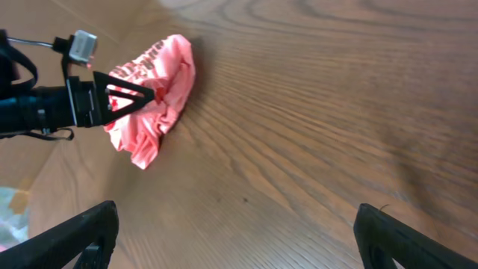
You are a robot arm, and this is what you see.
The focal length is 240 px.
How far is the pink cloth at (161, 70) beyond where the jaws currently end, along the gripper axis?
About 0.374 metres
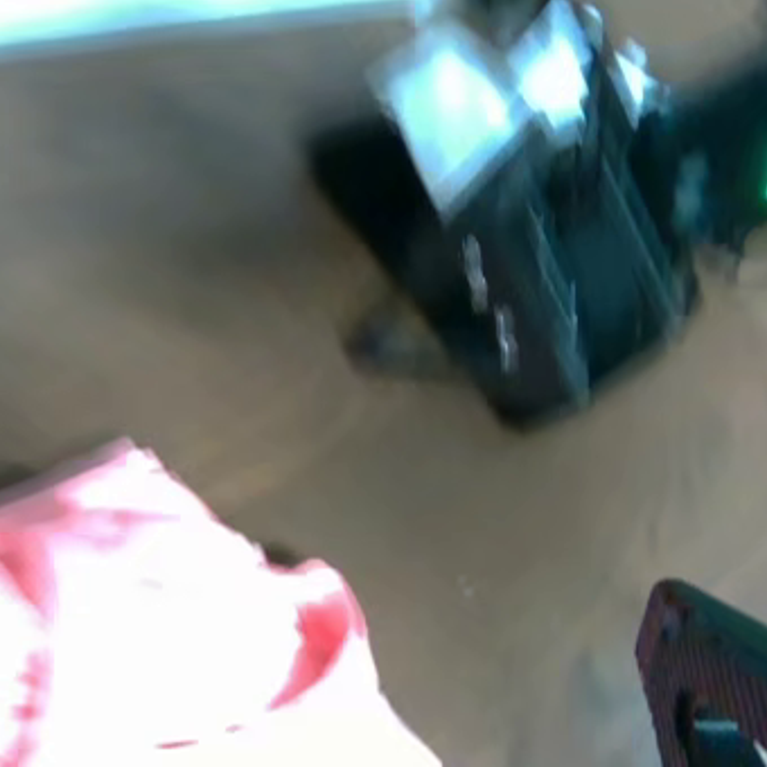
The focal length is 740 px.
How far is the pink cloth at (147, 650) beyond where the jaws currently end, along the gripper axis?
About 0.152 metres
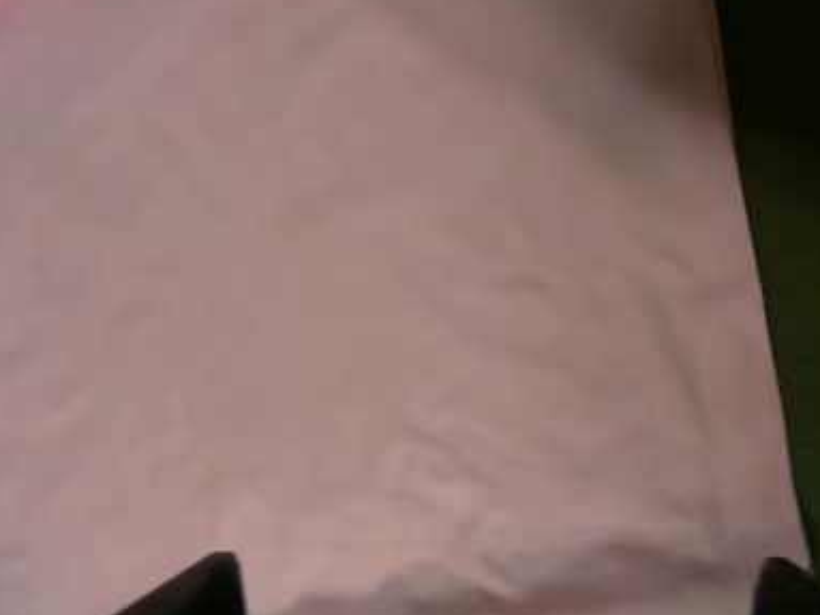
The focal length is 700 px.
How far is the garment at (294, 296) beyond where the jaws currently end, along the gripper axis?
About 0.153 metres
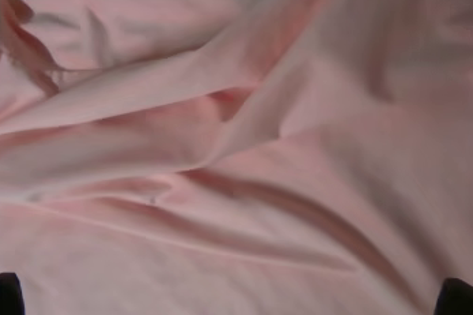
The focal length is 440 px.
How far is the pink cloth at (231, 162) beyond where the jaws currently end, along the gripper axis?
About 0.148 metres
